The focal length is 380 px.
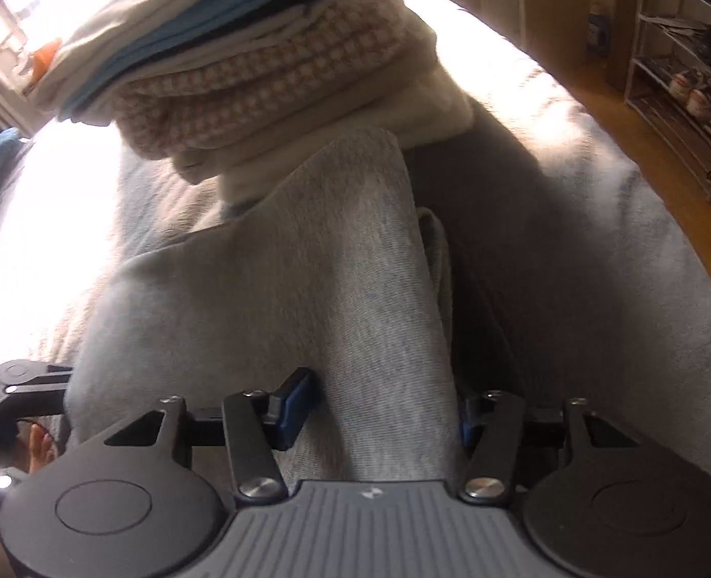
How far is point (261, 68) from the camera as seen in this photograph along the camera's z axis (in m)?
0.214

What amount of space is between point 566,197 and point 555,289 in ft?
0.295

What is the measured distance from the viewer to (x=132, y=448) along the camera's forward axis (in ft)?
0.199

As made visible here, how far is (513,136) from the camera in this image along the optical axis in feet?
1.025

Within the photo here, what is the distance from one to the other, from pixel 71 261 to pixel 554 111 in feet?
1.789

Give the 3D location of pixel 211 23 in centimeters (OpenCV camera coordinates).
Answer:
(-8.9, -16.0, 17.9)

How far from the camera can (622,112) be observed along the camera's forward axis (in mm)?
1005

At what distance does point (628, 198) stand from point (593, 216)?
0.156ft

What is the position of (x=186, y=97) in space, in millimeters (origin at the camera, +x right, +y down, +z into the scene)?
(-120, -133, 225)

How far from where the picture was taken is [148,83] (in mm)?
200

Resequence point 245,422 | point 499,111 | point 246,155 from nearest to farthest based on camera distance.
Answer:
point 245,422 → point 246,155 → point 499,111

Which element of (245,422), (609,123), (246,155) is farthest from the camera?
(609,123)

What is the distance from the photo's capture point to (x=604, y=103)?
1.043 m

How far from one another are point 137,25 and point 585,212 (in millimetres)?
346

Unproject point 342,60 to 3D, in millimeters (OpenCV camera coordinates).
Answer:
(-10, -156, 228)

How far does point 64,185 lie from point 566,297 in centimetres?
64.0

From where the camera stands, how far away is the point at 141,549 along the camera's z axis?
3.7 centimetres

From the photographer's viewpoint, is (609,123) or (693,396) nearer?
(693,396)

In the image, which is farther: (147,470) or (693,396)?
(693,396)

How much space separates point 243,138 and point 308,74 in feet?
0.224

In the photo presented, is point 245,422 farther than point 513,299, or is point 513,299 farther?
point 513,299

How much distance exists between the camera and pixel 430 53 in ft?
0.884

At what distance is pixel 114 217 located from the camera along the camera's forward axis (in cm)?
35.5
